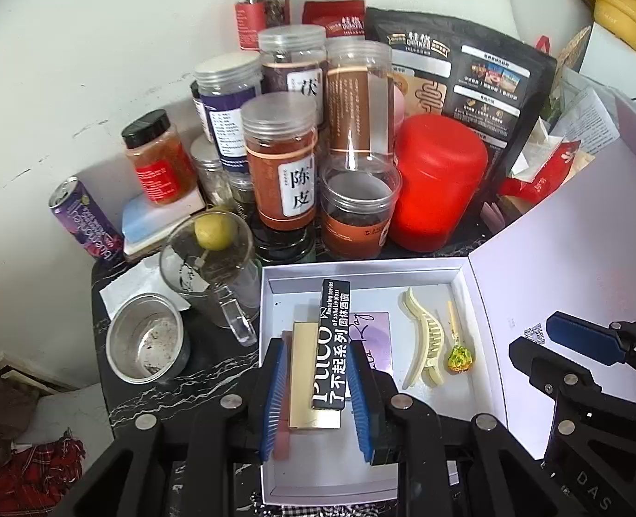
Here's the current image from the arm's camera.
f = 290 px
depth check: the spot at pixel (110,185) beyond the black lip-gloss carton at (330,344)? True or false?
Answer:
true
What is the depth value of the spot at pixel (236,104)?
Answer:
around 20.7cm
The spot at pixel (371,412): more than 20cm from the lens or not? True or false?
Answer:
false
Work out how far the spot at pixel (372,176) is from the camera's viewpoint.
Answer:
around 25.0cm
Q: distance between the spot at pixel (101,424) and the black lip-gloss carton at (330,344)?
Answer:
around 65.0cm
